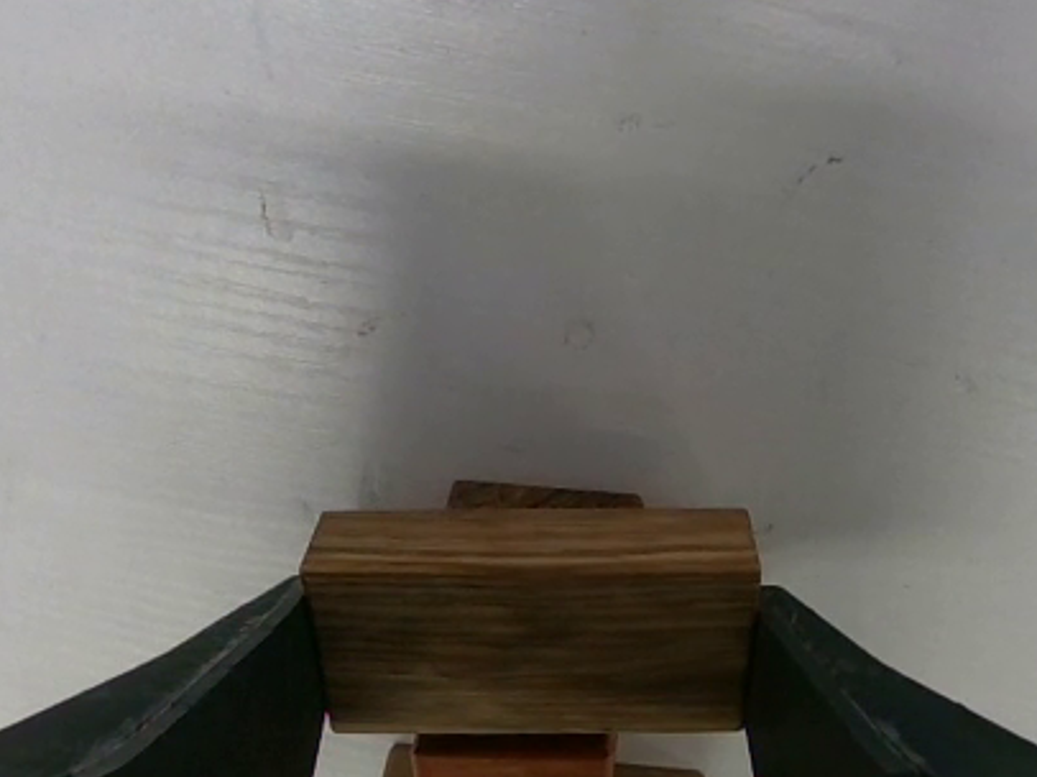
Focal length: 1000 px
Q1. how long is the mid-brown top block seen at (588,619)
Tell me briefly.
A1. In real life, the mid-brown top block seen at (588,619) is about 5.7 cm long.

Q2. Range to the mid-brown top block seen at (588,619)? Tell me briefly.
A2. Looking through the camera, the mid-brown top block seen at (588,619) is about 12.9 cm away.

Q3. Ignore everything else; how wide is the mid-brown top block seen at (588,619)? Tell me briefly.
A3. The mid-brown top block seen at (588,619) measures 3.1 cm across.

